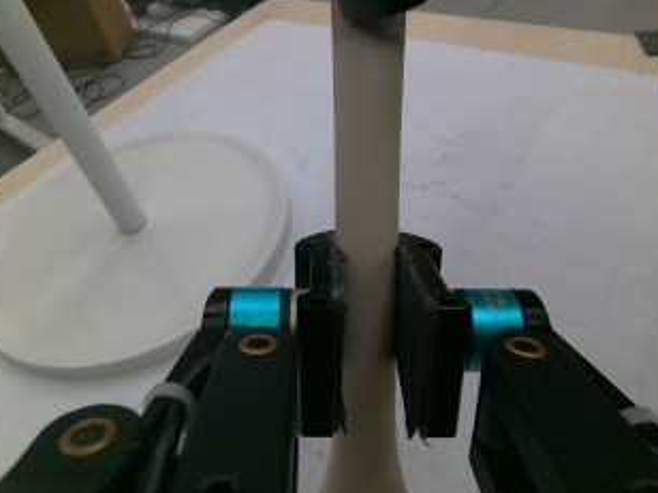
How much is the distance from point (586, 135) to point (616, 338)?
(A) 16.4 cm (B) 27.0 cm
=> A
How far from the camera would you say point (616, 338) is?
(A) 43.6 cm (B) 22.4 cm
=> B
whats closer to the camera point (533, 227) or point (586, 135)
(A) point (586, 135) (B) point (533, 227)
=> B
